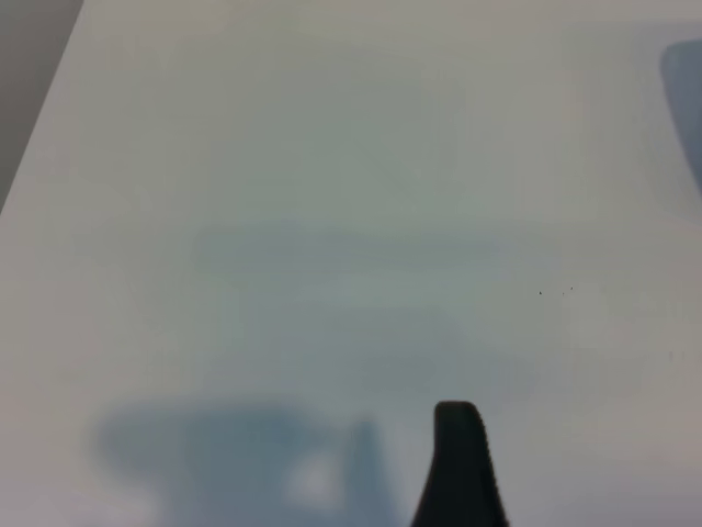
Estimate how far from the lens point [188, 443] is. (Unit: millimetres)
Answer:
246
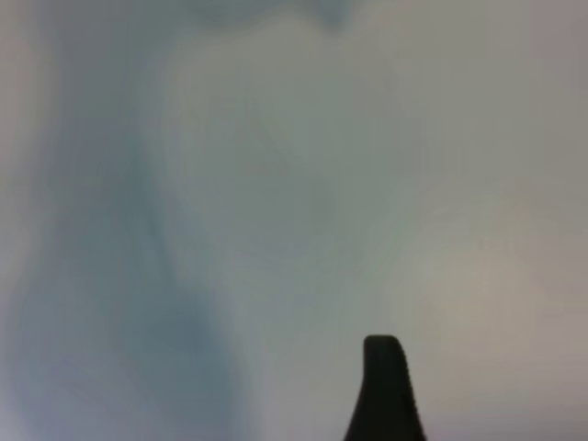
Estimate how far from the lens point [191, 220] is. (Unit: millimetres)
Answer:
234
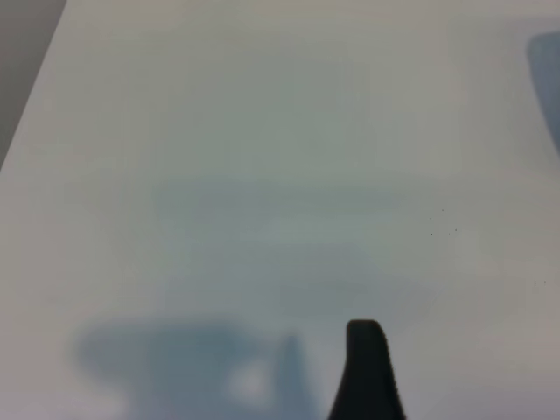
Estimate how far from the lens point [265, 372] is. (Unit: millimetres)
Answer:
240
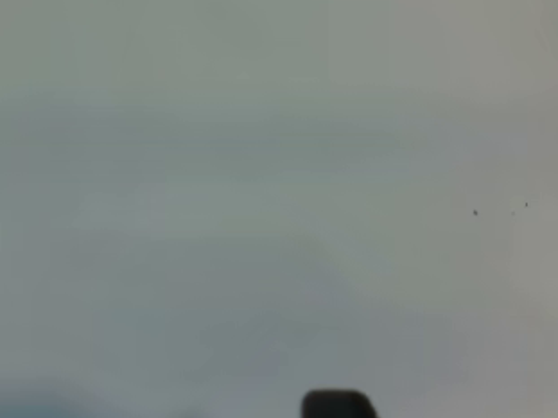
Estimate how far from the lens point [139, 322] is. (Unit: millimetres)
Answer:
265
